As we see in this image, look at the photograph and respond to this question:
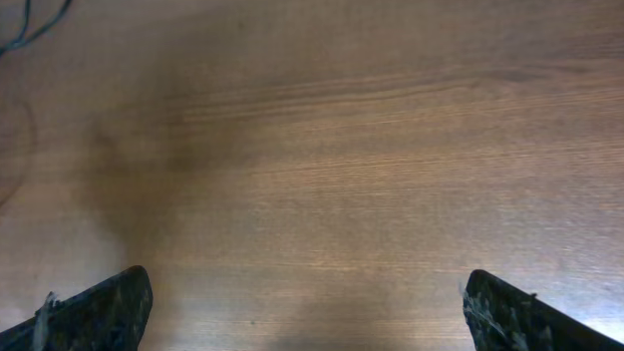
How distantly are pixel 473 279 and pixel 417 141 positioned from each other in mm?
260

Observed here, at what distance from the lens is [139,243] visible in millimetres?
404

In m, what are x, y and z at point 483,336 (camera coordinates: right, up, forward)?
(0.046, -0.043, 0.087)

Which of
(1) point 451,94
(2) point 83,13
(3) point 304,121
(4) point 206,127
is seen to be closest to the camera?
(1) point 451,94

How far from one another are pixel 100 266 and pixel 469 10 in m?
0.54

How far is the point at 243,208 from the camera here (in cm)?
37.5

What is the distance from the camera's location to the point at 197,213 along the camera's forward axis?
0.39 meters

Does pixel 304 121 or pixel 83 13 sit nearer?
pixel 304 121

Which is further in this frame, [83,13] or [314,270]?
[83,13]

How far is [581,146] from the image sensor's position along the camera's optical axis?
0.30 m

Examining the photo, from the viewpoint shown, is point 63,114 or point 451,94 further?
point 63,114

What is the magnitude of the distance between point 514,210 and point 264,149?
0.871ft

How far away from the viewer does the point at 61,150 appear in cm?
46.6

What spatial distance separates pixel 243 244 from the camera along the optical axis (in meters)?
0.37

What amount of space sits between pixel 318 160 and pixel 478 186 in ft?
0.54

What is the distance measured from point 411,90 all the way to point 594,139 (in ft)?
0.56

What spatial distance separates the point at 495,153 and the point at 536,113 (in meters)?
0.05

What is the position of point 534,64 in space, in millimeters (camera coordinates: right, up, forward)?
(221, 110, 319)

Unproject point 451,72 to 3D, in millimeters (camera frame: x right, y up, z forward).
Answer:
(146, 108, 339)

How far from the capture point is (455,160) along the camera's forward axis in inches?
12.75

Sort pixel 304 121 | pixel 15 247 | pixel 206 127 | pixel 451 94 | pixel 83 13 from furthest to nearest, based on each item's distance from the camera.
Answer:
pixel 83 13
pixel 15 247
pixel 206 127
pixel 304 121
pixel 451 94

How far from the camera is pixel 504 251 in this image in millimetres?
300

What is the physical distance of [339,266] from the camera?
1.103 ft
